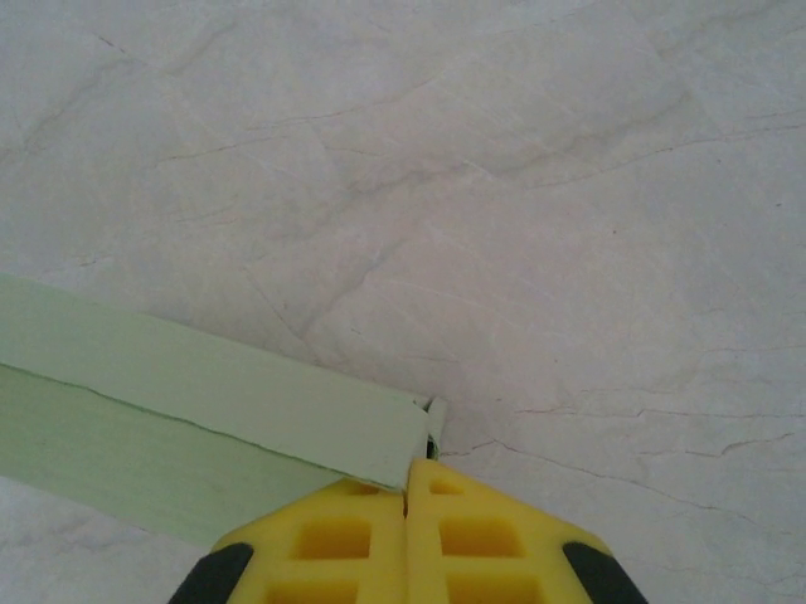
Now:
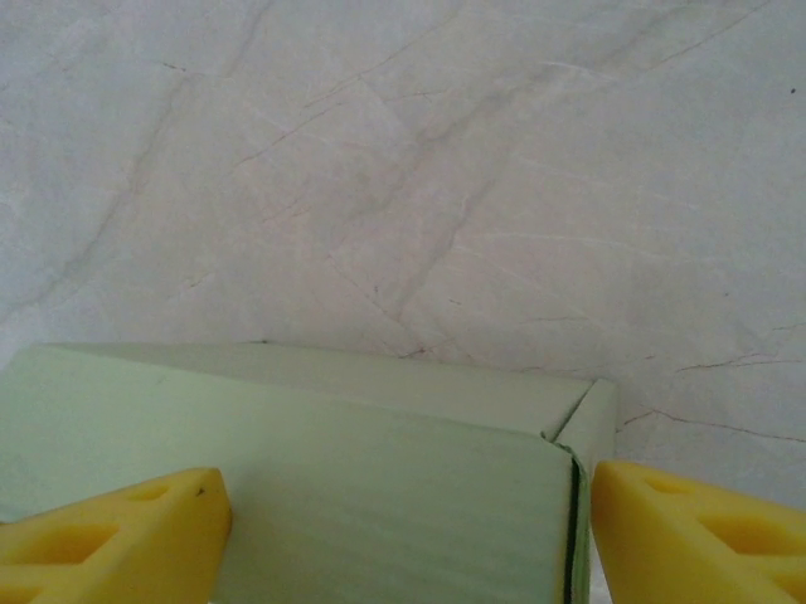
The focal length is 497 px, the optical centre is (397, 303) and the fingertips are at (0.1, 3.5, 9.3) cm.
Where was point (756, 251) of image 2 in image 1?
[579, 333]
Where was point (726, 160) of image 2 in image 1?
[570, 267]
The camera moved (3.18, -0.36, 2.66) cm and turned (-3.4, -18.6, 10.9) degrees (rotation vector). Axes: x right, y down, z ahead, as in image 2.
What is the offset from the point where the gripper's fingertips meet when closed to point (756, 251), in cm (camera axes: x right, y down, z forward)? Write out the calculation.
Same point in image 1: (579, 333)
Lens distortion: small, but the parallax is too slight for a reliable depth
Estimated depth ≈ 14.6 cm
Right of the camera ≈ 10.7 cm
Down from the camera ≈ -1.6 cm
From the fingertips = (right, down, depth) − fingertips = (10.7, -1.6, 14.6) − (0.1, 3.5, 9.3) = (10.6, -5.1, 5.3) cm
Between the fingers? no
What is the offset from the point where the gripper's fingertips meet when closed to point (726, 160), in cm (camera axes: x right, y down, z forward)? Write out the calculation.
Same point in image 1: (570, 267)
Lens distortion: small
Corrected for the turn = (570, 267) rotated by (3.4, 18.6, -10.9) degrees = (768, 171)
Shift in x = 768 − 726 = 42 px
Pixels from centre = 768 − 397 = 371 px
Depth = (focal length × move right − pixels from centre × move ahead) ÷ shift = (497 × 3.18 − 371 × 2.66) ÷ 42 = (1580.46 − 986.86) ÷ 42 = 593.6 ÷ 42 = 14.1 cm
Right of the camera ≈ 9.5 cm
Down from the camera ≈ -4.1 cm
From the fingertips = (right, down, depth) − fingertips = (9.5, -4.1, 14.1) − (0.1, 3.5, 9.3) = (9.4, -7.6, 4.8) cm
Between the fingers? no
